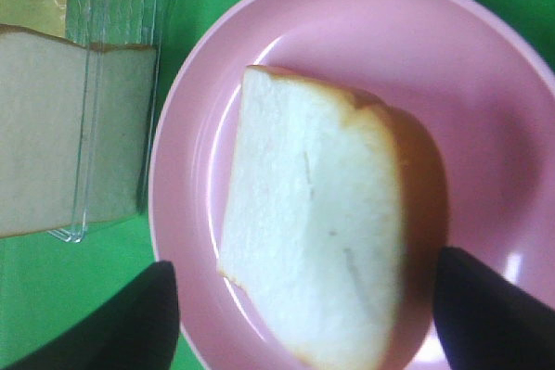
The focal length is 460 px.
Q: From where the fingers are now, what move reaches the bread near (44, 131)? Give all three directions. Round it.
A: left by 12cm, up by 1cm and forward by 12cm
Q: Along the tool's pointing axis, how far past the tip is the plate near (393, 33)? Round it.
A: about 10cm
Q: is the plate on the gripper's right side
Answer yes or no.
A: yes
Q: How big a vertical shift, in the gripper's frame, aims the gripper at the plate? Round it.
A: up by 6cm
